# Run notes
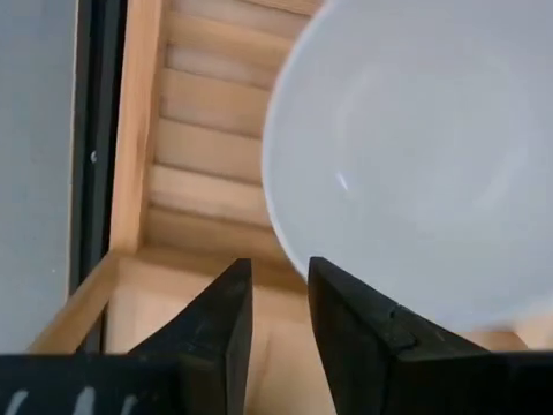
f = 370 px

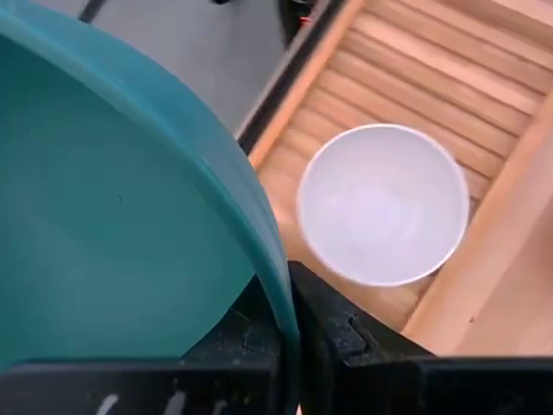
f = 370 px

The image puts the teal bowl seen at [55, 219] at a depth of thirteen centimetres.
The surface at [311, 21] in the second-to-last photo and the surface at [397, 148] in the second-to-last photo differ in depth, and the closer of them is the surface at [311, 21] in the second-to-last photo.
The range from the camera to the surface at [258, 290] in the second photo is eight centimetres.
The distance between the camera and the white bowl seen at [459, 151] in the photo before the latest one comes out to twenty-one centimetres.
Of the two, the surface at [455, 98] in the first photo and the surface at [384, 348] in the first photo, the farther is the surface at [455, 98] in the first photo.
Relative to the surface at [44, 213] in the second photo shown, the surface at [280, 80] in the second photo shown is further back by thirty-one centimetres.
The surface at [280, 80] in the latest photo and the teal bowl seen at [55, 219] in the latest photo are thirty-five centimetres apart.
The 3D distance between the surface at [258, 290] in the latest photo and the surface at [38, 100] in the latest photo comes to eight centimetres.
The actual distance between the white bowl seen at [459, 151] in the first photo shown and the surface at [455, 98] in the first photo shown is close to three centimetres.
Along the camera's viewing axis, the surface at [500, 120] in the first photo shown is twenty centimetres out.
